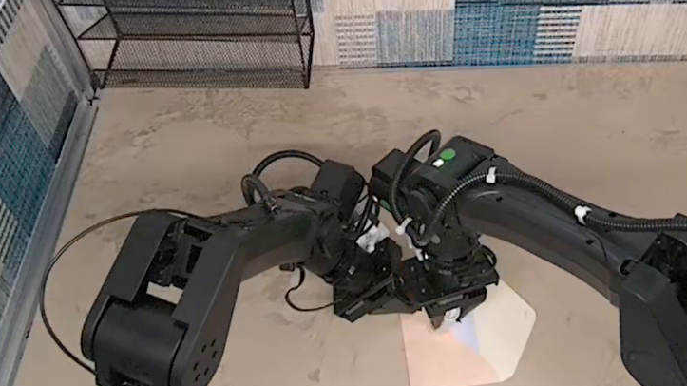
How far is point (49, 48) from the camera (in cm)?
116.1
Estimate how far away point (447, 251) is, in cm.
75.3
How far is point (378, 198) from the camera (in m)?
0.79
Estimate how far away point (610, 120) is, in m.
1.17
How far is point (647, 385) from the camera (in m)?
0.59
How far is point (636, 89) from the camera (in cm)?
120.4
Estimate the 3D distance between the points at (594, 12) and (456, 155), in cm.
60.5
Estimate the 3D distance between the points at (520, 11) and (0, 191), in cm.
82.6
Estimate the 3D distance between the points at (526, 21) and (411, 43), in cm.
19.6
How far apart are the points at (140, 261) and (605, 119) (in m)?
0.81
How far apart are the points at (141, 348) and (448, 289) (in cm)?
35.9
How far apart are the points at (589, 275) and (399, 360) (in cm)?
39.4
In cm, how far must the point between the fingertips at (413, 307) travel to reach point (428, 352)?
6.2
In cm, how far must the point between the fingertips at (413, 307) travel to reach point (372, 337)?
6.5
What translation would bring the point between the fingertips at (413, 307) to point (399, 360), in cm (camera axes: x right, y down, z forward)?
-1.8, 6.0, -3.4
